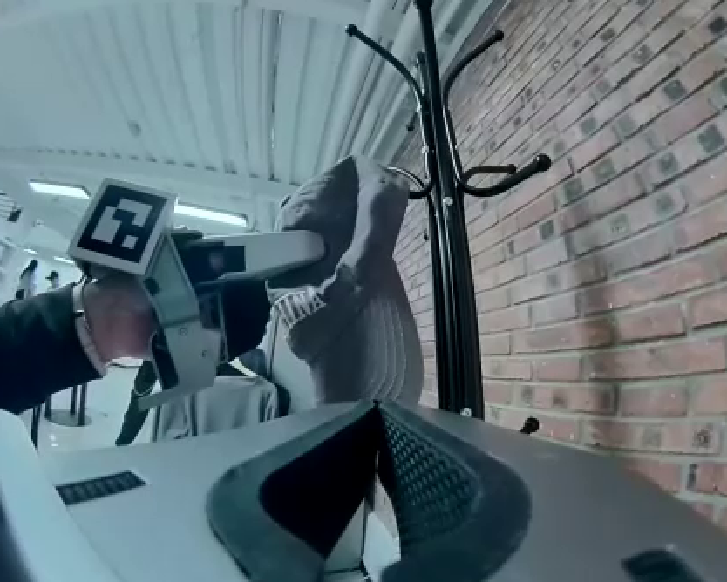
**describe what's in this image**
A hand-held gripper with a square black-and-white marker on it is holding a grey cap near a black coat rack, next to a brick wall in an indoor space.

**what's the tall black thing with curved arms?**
It's a coat rack.

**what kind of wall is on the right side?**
It's a reddish brick wall.

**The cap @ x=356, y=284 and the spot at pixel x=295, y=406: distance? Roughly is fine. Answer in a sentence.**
As the crow flies, the cap @ x=356, y=284 to the spot at pixel x=295, y=406 is 40 inches.

